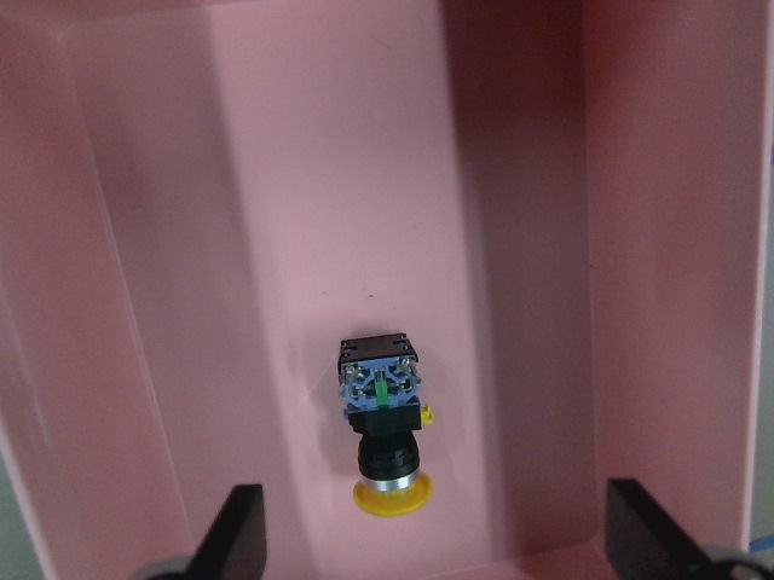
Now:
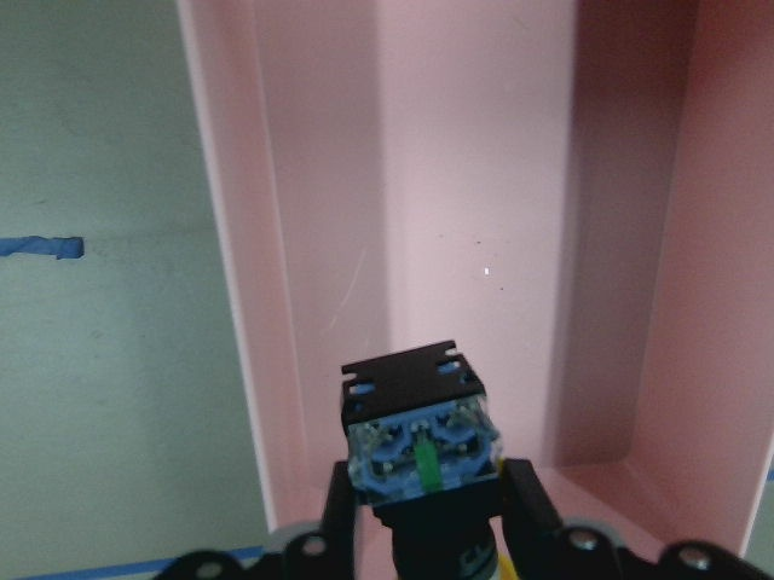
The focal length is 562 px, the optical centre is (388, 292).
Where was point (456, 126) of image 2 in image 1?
[324, 163]
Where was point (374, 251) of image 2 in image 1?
[247, 317]
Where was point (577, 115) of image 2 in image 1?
[464, 140]
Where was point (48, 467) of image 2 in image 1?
out of view
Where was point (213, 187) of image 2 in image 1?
out of view
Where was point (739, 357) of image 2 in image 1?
[689, 407]
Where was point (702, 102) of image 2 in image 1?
[603, 112]
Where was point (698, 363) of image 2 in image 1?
[647, 417]
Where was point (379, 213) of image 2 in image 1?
[246, 271]
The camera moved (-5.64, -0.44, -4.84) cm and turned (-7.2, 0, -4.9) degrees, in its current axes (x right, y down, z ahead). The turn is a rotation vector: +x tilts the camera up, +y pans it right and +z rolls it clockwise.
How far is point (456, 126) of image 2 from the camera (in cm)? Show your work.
In image 1: (324, 163)
Lens distortion: small
With the camera's turn undone = (324, 163) rotated by (7.2, 0, 4.9) degrees = (336, 81)
Disparity in x = 336 - 456 = -120 px
Pixels from centre = 336 - 388 = -52 px
Depth = (focal length * move right - pixels from centre * move ahead) / disparity = (562 * (-5.64) - (-52) * (-4.84)) / (-120) = (-3169.68 - 251.68) / (-120) = -3421.36 / (-120) = 28.5 cm
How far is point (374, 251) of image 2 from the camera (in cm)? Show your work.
In image 1: (247, 317)
Lens distortion: small
With the camera's turn undone = (247, 317) rotated by (7.2, 0, 4.9) degrees = (248, 234)
Disparity in x = 248 - 374 = -126 px
Pixels from centre = 248 - 388 = -140 px
Depth = (focal length * move right - pixels from centre * move ahead) / disparity = (562 * (-5.64) - (-140) * (-4.84)) / (-126) = (-3169.68 - 677.6) / (-126) = -3847.28 / (-126) = 30.5 cm
